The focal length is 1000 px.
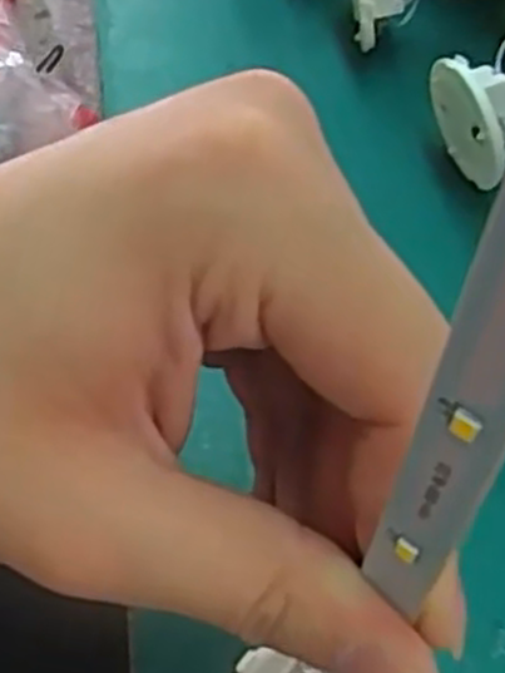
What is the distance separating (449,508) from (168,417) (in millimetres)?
43

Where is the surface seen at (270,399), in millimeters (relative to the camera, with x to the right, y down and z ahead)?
(3, 11, 183)

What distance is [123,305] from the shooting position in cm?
12.8

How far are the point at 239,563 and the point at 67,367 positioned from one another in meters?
0.039

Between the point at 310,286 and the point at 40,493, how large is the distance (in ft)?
0.156

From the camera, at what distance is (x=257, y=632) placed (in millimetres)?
151

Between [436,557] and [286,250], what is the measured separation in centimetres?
4.4

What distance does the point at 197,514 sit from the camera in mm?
147

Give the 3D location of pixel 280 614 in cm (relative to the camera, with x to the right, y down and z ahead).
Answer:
(0.3, 3.9, 14.9)

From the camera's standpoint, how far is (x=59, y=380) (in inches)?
5.23

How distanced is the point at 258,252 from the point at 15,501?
1.94 inches

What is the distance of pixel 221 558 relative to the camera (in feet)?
0.482

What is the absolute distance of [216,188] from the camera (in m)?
0.127

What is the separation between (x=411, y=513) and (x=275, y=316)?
0.030 meters

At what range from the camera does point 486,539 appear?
0.237m

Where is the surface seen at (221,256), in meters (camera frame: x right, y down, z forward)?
(-0.004, -0.010, 0.127)

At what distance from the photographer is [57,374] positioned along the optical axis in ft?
0.435

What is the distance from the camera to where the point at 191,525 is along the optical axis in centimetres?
14.6
